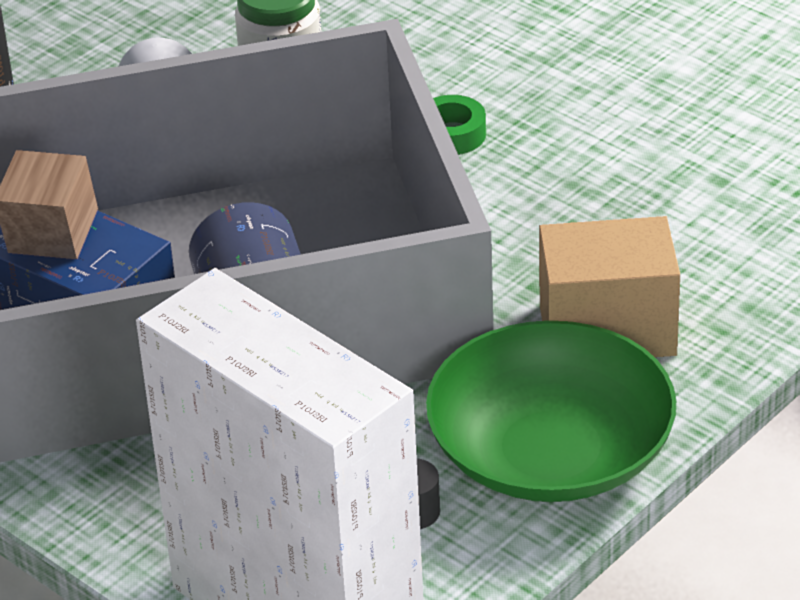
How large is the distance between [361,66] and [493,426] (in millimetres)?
324

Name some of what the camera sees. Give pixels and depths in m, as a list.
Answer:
- bowl [551,410]: 1.748 m
- cube [46,204]: 1.755 m

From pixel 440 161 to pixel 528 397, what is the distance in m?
0.17

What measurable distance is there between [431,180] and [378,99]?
5.11 inches

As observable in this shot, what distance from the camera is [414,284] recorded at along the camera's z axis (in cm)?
172.7

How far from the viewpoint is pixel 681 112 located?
2.01 meters

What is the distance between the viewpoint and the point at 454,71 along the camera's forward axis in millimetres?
2061

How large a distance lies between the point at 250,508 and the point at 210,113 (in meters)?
0.47

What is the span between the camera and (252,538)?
153.0 cm

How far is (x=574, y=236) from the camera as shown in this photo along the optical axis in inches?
70.04

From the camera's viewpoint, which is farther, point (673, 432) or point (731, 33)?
point (731, 33)

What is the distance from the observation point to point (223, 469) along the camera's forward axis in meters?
1.51

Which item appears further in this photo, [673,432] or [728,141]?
[728,141]

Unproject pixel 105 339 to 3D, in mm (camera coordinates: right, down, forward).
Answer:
(-192, 26, 1692)

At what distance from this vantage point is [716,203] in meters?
1.92

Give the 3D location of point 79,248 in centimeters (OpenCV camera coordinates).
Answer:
(-22.1, -3.6, 179.1)

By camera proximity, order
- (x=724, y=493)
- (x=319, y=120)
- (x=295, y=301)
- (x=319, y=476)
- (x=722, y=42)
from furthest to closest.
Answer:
(x=724, y=493)
(x=722, y=42)
(x=319, y=120)
(x=295, y=301)
(x=319, y=476)

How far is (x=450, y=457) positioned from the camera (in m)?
1.67
